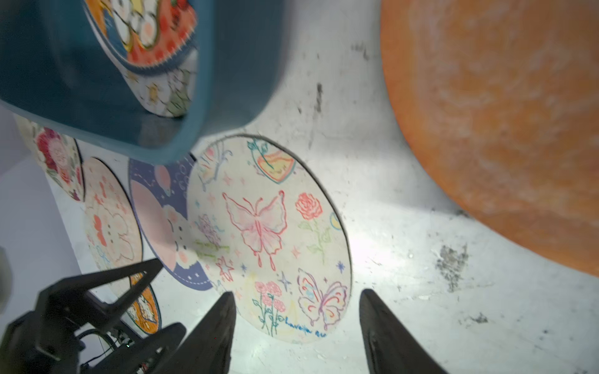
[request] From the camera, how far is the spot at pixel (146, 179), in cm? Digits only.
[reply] 25.6
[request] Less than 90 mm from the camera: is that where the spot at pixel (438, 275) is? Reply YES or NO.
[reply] NO.
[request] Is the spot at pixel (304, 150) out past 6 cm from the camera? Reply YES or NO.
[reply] YES.
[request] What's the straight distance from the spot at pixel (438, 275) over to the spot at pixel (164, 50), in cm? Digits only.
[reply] 23.5
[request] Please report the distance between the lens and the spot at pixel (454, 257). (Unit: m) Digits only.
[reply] 0.117
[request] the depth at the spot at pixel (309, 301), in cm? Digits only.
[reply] 17.7
